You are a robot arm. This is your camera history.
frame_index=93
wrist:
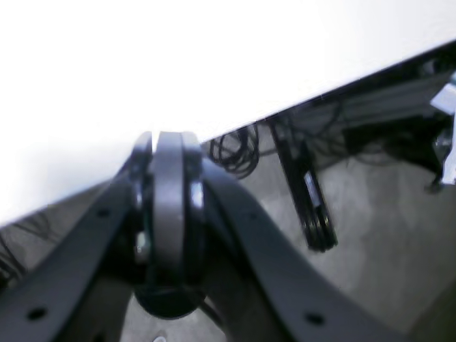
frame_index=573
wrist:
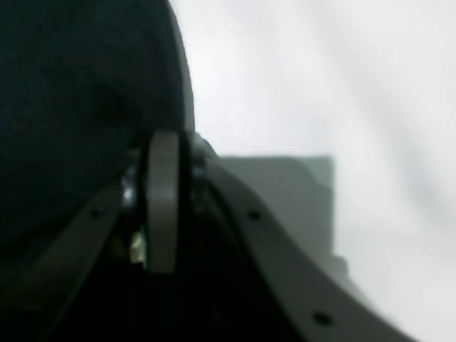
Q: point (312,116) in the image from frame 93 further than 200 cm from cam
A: No.
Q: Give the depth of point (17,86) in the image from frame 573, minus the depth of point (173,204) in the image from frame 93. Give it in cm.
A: 3.7 cm.
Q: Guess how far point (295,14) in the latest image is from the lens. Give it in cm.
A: 12.2 cm.
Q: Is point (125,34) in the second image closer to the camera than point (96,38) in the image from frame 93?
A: Yes.
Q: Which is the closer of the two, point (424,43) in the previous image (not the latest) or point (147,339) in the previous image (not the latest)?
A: Point (424,43) in the previous image (not the latest).
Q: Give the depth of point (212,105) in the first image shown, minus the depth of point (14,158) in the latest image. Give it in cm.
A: 5.7 cm.
